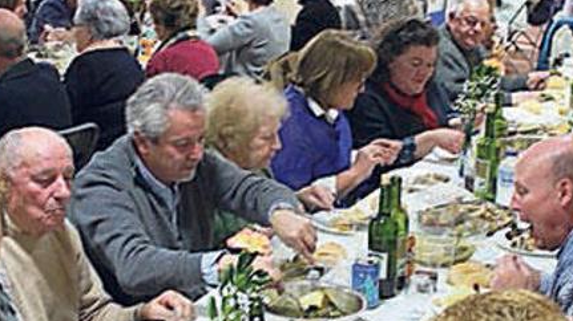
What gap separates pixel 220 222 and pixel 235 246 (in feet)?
3.49

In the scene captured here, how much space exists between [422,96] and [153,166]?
6.32ft

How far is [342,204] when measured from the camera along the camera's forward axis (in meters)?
4.51

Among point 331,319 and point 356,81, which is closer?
point 331,319

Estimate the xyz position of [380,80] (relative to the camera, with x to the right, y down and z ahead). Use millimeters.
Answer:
(367, -312, 4981)

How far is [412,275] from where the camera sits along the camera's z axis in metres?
3.33

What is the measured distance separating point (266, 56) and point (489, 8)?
1230 millimetres

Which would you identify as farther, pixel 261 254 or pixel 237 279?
pixel 261 254

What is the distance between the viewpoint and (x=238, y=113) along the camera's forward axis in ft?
12.7

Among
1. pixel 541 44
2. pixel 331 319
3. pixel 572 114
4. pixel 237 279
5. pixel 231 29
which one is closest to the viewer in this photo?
pixel 237 279

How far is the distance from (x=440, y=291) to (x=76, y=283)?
36.7 inches

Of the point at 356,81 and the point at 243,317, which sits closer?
the point at 243,317

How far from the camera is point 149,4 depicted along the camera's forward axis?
5656mm

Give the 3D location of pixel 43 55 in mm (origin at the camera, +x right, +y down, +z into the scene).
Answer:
(-1260, -547, 6582)

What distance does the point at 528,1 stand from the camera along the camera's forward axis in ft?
30.9

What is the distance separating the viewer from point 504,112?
5.58 metres

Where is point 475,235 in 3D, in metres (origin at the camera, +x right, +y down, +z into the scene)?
(0.56, 0.22, 3.77)

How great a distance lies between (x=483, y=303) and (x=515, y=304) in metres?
0.05

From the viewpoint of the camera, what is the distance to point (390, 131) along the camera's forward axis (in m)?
4.94

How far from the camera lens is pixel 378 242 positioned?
343cm

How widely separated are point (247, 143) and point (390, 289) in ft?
2.78

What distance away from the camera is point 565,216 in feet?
10.3

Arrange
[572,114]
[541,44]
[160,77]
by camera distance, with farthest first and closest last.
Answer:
[541,44] → [572,114] → [160,77]
